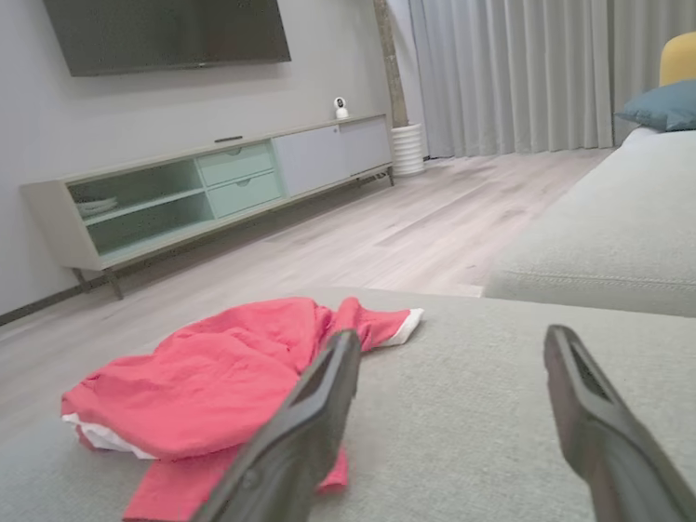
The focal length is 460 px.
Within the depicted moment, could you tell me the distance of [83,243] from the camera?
2.096m

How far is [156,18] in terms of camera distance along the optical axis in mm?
2412

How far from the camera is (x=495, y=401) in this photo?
282mm

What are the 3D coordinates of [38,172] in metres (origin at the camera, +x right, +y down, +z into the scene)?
(-1.261, -0.357, 2.214)

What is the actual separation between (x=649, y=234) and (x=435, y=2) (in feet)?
12.716

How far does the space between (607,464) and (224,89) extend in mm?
2997

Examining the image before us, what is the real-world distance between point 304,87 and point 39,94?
1484 mm

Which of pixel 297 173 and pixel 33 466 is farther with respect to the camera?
pixel 297 173

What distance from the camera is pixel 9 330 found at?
2.128m

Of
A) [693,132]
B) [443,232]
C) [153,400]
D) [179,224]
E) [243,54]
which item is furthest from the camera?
[243,54]

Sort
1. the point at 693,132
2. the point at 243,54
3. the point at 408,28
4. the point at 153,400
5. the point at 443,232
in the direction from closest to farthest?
the point at 153,400, the point at 693,132, the point at 443,232, the point at 243,54, the point at 408,28

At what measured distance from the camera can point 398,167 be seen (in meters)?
3.619

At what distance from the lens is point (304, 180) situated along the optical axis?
9.196ft

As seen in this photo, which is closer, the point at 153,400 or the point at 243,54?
the point at 153,400

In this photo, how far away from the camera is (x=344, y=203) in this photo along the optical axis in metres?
3.093

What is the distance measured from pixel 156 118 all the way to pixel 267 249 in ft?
2.767

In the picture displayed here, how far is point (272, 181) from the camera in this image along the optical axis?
2655mm

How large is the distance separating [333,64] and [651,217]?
312.0 cm

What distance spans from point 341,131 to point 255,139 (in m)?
0.650

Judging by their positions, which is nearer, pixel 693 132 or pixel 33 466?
pixel 33 466

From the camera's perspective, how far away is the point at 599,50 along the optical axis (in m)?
3.122

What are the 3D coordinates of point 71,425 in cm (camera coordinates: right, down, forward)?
(-23.4, 14.3, 43.2)

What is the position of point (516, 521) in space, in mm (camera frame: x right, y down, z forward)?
(78, 124, 196)
